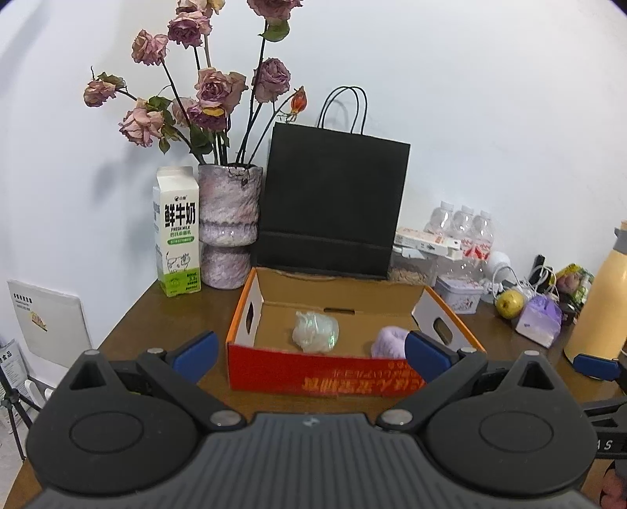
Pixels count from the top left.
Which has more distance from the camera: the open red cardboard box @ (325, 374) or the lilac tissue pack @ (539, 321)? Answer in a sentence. The lilac tissue pack lies farther out.
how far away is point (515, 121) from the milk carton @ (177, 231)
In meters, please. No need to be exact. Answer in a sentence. That's roughly 0.84 metres.
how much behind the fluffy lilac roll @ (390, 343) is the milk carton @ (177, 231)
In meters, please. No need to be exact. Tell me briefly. 0.11 metres, approximately.
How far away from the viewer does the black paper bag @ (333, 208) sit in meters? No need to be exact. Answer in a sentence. It's roughly 0.52 metres from the lens.
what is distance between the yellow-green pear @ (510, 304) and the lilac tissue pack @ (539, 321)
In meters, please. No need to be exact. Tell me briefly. ~0.09 metres
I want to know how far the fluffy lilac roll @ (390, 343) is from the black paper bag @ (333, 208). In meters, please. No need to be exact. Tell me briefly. 0.26 metres or so.
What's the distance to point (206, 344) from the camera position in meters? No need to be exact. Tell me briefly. Somewhere near 0.12 metres.
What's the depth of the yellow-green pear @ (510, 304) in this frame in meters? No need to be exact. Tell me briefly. About 0.55 metres.
